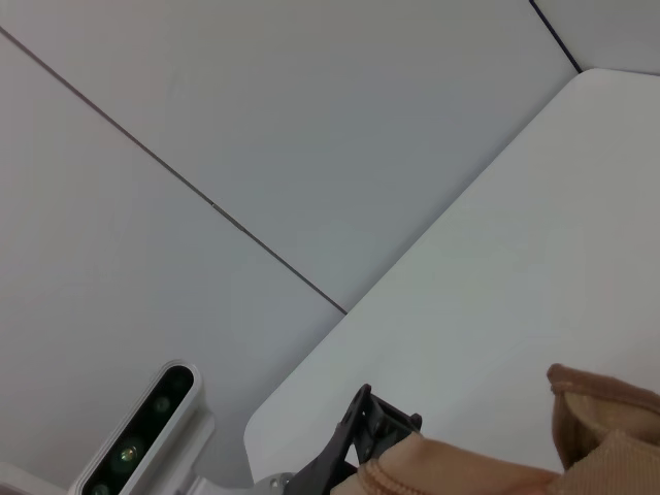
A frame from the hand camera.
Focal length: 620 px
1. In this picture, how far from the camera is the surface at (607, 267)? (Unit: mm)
514 mm
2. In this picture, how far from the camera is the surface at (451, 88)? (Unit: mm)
702 mm
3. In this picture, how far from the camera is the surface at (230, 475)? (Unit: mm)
817 mm
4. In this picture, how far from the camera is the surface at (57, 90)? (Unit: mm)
592 mm
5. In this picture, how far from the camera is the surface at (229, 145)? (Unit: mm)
656 mm
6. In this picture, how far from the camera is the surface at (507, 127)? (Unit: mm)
740 mm
